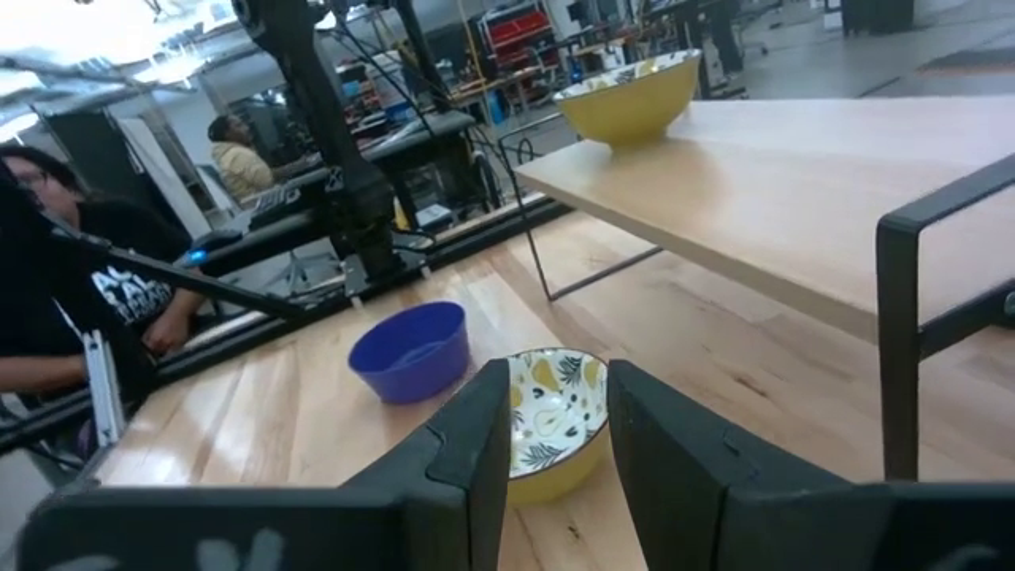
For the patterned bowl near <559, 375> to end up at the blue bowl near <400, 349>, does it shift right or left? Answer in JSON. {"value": "left"}
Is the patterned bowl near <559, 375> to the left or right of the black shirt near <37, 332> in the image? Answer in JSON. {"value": "right"}
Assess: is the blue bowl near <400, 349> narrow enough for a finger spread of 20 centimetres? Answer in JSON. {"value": true}
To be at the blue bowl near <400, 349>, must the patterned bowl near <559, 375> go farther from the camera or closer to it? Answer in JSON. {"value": "farther"}
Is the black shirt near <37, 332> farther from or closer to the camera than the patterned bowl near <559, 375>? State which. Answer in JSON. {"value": "farther"}
